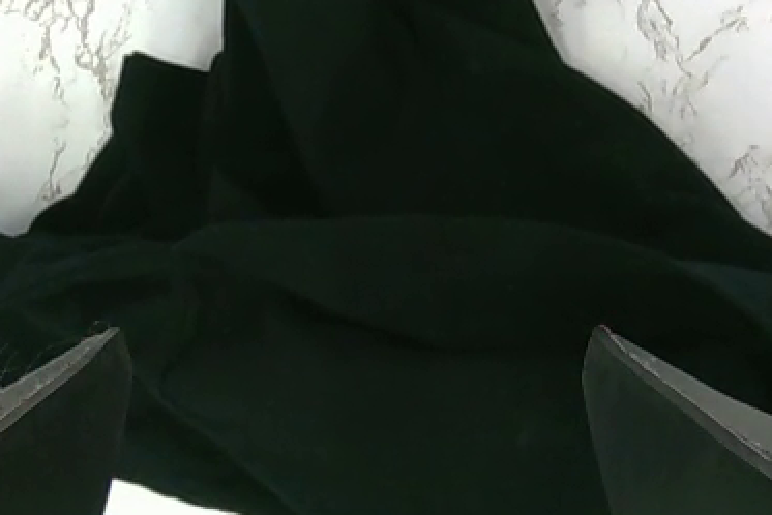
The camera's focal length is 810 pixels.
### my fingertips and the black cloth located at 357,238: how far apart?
The distance separating the black cloth located at 357,238 from the fingertips is 2.7 inches.

